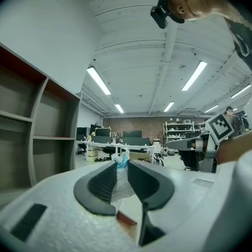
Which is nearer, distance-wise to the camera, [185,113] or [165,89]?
[165,89]

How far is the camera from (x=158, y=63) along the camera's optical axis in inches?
54.43

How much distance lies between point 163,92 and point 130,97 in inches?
57.00

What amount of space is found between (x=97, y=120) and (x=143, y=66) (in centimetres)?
413.3

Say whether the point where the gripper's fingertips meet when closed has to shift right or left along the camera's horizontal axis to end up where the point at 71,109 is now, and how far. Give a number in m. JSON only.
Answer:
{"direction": "left", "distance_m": 0.377}

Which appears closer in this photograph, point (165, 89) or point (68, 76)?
point (68, 76)

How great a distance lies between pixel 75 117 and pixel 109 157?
2.662m

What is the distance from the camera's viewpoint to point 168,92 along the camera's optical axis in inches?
110.79

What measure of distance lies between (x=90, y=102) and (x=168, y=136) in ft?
16.293

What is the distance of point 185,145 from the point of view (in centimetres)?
17.3

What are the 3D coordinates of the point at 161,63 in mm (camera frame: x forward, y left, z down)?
(1337, -842, -1435)

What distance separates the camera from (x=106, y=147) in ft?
8.823

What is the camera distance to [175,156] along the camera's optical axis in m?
3.370

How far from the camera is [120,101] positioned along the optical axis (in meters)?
3.697

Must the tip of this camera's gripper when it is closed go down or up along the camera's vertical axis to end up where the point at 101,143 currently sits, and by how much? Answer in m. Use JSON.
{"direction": "down", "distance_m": 0.524}

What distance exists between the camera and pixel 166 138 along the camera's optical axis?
4.288 meters

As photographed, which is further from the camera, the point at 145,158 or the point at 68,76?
the point at 145,158

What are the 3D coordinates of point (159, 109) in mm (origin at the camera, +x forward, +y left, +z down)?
(4561, -2178, -1053)

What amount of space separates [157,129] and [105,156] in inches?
142.63

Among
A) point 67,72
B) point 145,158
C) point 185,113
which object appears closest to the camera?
point 67,72

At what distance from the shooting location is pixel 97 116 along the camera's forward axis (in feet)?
15.996

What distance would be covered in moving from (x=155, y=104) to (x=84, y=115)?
13.198 ft

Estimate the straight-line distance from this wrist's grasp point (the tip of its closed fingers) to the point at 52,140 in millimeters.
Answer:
513

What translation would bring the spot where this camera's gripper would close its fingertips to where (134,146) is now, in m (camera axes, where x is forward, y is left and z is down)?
(2.030, -0.260, 0.562)

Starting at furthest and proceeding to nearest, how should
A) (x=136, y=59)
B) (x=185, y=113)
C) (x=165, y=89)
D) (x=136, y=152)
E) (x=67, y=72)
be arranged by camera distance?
(x=185, y=113) → (x=165, y=89) → (x=136, y=152) → (x=136, y=59) → (x=67, y=72)

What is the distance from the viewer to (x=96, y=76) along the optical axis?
1535 mm

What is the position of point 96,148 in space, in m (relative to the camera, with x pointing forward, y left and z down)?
(2.701, 1.136, 0.906)
